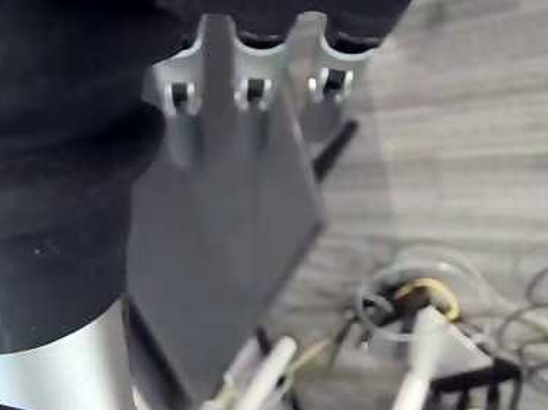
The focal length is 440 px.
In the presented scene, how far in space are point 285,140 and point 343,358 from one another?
0.80m

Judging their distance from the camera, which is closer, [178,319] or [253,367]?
[178,319]

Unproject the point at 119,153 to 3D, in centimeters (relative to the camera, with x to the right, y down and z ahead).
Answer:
(-3.4, -1.1, 9.5)

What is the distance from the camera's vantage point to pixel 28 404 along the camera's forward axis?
0.427 ft

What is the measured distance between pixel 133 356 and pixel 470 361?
2.636 feet

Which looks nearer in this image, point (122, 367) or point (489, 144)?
point (122, 367)

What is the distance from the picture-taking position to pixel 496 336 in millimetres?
885

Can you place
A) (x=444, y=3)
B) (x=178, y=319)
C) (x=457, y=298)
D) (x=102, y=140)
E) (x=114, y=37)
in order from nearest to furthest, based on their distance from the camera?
(x=114, y=37) < (x=102, y=140) < (x=178, y=319) < (x=444, y=3) < (x=457, y=298)

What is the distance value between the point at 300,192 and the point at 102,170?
46.3 cm

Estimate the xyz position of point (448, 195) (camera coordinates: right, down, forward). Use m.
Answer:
(0.294, -0.016, 0.756)

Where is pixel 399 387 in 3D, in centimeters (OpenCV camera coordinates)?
(30.6, 44.9, 109.5)

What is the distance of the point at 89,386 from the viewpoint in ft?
0.45

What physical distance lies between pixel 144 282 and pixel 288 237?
222 millimetres

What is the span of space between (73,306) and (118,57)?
8.0cm

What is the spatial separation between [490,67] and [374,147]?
212 millimetres

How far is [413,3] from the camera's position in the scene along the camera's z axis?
1.990ft

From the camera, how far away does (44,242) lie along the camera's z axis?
0.333 ft

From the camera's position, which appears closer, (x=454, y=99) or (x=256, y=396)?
(x=454, y=99)

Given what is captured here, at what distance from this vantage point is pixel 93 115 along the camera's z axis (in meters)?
0.08

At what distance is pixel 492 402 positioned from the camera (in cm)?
93.6

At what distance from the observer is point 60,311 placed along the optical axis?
11.6cm

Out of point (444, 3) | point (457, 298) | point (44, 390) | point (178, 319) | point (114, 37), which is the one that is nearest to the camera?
point (114, 37)

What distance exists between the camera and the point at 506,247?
2.513 feet
